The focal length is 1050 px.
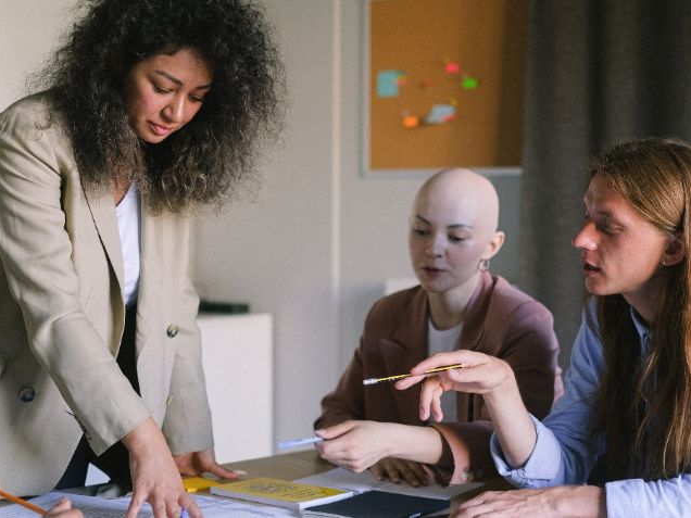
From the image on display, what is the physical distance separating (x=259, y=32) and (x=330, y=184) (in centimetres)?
203

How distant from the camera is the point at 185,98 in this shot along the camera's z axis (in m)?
1.66

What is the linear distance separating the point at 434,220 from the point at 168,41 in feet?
2.57

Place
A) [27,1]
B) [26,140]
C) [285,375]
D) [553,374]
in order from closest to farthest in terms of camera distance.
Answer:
[26,140] < [553,374] < [27,1] < [285,375]

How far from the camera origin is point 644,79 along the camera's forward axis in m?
3.19

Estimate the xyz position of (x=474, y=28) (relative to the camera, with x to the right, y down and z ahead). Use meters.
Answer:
(0.43, -0.78, 3.54)

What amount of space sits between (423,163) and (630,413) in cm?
207

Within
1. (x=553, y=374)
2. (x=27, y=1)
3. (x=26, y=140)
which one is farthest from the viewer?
(x=27, y=1)

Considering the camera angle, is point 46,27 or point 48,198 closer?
point 48,198

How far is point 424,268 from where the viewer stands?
85.1 inches

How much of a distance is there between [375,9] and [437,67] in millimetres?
328

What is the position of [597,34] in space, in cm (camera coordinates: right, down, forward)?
(79, -71, 329)

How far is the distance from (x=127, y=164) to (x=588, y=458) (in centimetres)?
91

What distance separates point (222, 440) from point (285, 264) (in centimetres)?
70

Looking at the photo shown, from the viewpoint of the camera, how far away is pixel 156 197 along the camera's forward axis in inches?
69.6

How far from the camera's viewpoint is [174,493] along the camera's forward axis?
55.8 inches

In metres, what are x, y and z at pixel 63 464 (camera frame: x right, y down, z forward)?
(-0.45, 0.33, 1.66)

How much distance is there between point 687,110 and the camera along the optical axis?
3090mm

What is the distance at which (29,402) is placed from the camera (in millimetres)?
1637

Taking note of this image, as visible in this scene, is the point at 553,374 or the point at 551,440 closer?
the point at 551,440

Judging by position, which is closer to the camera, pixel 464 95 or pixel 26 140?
pixel 26 140

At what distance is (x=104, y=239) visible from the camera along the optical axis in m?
1.64

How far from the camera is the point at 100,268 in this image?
163cm
